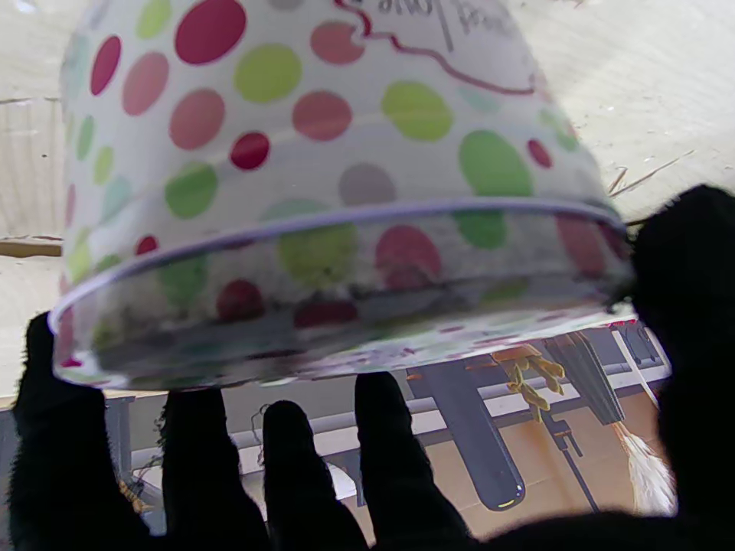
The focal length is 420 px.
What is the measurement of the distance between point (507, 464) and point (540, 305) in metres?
0.62

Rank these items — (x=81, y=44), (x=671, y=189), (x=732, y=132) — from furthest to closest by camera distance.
(x=671, y=189), (x=732, y=132), (x=81, y=44)

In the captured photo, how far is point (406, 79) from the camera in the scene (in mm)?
63

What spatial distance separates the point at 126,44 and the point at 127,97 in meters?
0.01

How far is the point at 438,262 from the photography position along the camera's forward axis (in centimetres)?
5.4

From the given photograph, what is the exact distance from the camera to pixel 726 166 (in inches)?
10.31

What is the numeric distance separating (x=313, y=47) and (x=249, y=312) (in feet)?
0.13

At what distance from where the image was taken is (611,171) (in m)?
0.23

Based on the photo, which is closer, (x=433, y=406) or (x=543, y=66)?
(x=543, y=66)

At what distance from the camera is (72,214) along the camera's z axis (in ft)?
0.23

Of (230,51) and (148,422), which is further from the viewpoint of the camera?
(148,422)

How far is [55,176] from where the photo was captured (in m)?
0.12

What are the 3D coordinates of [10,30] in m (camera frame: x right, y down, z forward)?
(-0.077, -0.053, 0.080)

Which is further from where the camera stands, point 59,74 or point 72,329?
point 59,74

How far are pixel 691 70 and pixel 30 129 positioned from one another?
0.22 m

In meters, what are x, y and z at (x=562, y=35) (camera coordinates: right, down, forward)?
(0.056, -0.070, 0.129)

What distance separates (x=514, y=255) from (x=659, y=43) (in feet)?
0.44

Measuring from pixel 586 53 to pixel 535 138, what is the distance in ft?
0.31

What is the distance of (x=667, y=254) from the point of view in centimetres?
7.0

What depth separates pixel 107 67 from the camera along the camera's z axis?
0.07 meters

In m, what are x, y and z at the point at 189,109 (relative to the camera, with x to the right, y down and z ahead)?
(-0.027, -0.025, 0.061)

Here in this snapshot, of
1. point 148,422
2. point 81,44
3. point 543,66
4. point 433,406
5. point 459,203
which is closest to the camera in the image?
point 459,203

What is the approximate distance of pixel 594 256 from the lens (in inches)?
2.60
